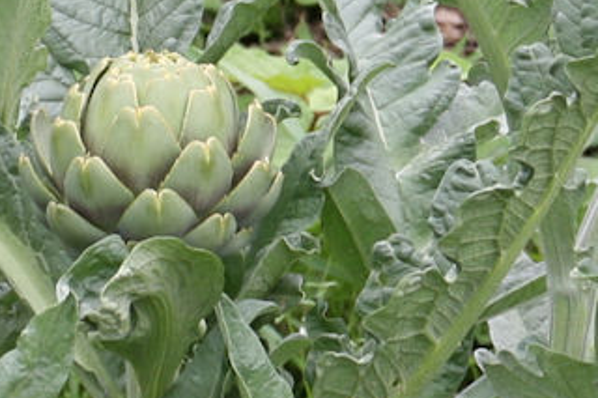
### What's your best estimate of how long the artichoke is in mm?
102 millimeters

